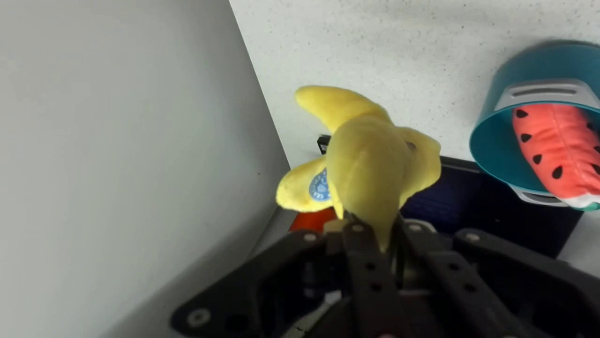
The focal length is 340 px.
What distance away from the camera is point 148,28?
0.441 m

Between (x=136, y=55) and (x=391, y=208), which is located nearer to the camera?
(x=391, y=208)

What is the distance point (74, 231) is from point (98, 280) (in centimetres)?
8.9

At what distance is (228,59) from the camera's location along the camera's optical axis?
0.575 m

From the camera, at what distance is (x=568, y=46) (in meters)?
0.281

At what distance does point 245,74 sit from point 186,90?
0.444 feet

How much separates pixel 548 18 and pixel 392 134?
0.746 ft

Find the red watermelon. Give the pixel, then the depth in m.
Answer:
[555, 145], 0.281 m

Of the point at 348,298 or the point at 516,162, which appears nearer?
the point at 348,298

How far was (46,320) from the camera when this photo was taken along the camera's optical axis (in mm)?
427

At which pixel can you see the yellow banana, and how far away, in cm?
[368,161], 14.7 cm

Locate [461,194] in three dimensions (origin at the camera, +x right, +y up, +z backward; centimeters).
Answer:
(22.5, -3.5, -48.5)

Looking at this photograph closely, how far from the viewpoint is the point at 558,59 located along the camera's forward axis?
273 mm

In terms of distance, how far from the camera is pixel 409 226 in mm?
130

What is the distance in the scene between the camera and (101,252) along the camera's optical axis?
46.6 cm

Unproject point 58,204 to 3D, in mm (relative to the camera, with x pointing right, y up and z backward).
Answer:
(-282, -41, -401)

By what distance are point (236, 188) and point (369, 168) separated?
22.47 inches

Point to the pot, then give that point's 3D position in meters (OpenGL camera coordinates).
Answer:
(494, 145), at (0.188, 0.023, -0.336)

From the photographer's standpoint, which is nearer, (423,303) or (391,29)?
(423,303)

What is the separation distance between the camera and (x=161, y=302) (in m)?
0.590
